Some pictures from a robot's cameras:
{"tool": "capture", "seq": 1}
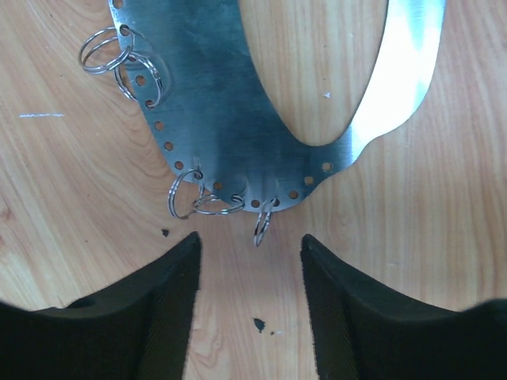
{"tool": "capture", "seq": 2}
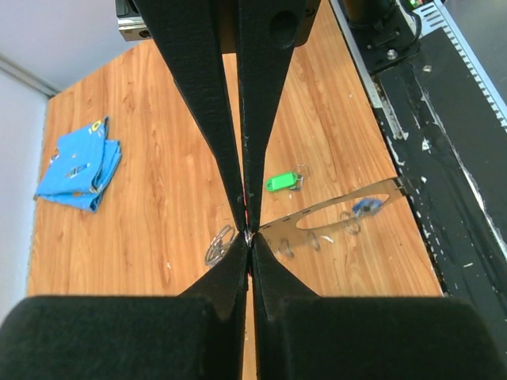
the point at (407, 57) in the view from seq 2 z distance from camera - 45.7 cm
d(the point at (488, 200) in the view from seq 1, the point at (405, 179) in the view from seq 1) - 3.6 cm
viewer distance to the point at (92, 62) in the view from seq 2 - 85.8 cm
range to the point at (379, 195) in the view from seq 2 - 41.8 cm
